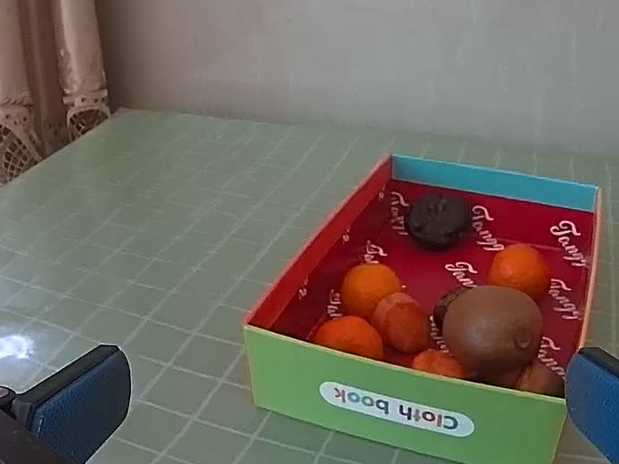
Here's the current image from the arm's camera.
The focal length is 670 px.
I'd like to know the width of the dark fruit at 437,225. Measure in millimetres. Around 45 millimetres
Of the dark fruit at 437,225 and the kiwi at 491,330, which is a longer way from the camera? The dark fruit
